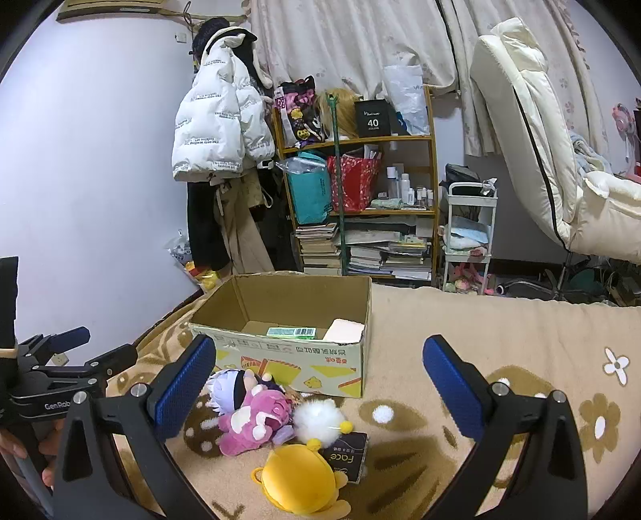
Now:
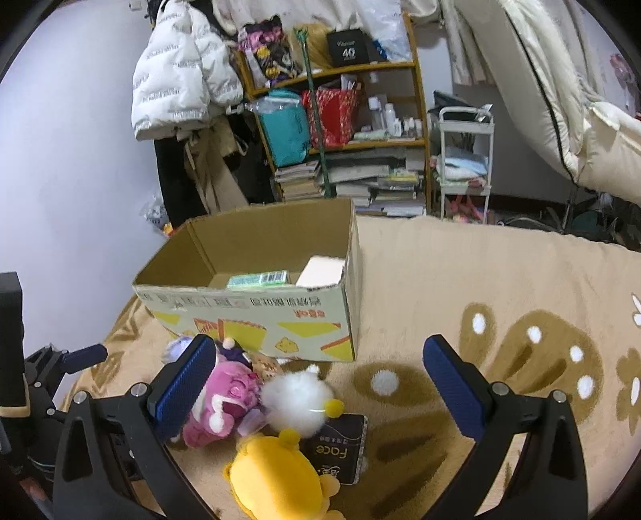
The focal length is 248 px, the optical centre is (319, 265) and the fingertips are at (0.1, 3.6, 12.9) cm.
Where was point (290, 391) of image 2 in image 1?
[315, 413]
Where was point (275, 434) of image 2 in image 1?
[301, 443]
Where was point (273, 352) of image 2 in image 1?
[300, 387]
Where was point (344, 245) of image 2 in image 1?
[363, 314]
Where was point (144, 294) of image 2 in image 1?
[200, 332]
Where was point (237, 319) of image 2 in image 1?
[280, 360]
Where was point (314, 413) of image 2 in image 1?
[331, 429]
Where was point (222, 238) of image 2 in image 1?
[261, 294]
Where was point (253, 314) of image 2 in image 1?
[294, 357]
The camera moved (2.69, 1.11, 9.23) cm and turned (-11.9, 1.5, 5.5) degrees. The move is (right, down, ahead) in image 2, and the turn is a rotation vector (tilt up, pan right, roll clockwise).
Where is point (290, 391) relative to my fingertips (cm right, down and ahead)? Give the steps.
Same point in image 1: (315, 413)
Lens distortion: too large to triangulate
Depth by eye ≈ 18.3 cm
Right of the camera ≈ -2.4 cm
Down from the camera ≈ 10.3 cm
Offset = (right, down, depth) − fingertips = (-2.4, 10.3, 18.3) − (0.1, 3.6, 12.9) = (-2.5, 6.7, 5.4) cm
Is that point where the fingertips would close? no
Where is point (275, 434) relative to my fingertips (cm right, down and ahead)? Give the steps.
Same point in image 1: (301, 443)
Lens distortion: too large to triangulate
Depth by eye ≈ 17.1 cm
Right of the camera ≈ -3.7 cm
Down from the camera ≈ 14.2 cm
Offset = (right, down, depth) − fingertips = (-3.7, 14.2, 17.1) − (0.1, 3.6, 12.9) = (-3.8, 10.6, 4.2) cm
Is that point where the fingertips would close? no
